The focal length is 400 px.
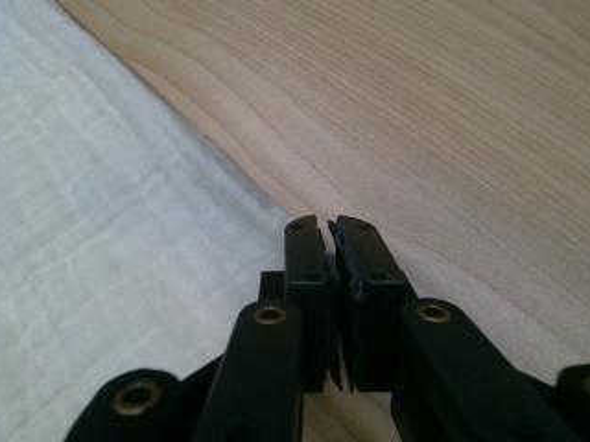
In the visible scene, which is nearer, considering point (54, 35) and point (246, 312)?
point (246, 312)

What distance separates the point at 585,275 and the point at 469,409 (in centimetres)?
8.4

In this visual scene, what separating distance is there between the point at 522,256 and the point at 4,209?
16.4 centimetres

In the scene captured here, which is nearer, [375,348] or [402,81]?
[375,348]

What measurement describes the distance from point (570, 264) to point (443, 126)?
0.184ft

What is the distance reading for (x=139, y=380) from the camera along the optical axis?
5.9cm

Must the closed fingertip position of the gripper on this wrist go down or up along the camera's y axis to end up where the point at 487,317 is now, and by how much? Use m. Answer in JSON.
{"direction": "down", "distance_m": 0.019}

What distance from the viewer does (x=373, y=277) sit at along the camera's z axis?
7.4 cm

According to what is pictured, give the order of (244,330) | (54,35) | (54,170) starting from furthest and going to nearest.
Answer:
(54,35)
(54,170)
(244,330)

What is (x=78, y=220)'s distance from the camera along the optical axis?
130mm

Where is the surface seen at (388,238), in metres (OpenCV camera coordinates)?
(0.027, 0.005, 0.118)

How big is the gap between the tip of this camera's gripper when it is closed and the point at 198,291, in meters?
0.039

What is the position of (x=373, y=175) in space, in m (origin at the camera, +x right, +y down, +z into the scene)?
(0.025, -0.014, 0.127)

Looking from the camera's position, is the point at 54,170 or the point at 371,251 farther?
the point at 54,170

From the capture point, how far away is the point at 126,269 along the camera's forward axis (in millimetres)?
121

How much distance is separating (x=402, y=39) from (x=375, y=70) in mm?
19

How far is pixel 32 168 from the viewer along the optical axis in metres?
0.140

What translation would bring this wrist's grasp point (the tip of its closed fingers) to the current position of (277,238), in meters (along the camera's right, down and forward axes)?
(-0.013, -0.001, 0.009)

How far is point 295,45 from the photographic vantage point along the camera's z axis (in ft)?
0.507

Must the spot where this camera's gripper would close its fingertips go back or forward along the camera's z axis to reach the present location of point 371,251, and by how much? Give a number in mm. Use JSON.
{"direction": "back", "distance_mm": 30}

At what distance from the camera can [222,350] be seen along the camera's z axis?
108 millimetres

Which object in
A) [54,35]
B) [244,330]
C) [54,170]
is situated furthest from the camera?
[54,35]

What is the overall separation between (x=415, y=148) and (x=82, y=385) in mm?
121

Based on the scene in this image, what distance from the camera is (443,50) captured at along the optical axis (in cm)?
14.7

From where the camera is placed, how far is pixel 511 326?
0.346 feet

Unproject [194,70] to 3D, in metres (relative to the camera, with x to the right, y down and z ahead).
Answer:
(-0.039, -0.058, 0.153)
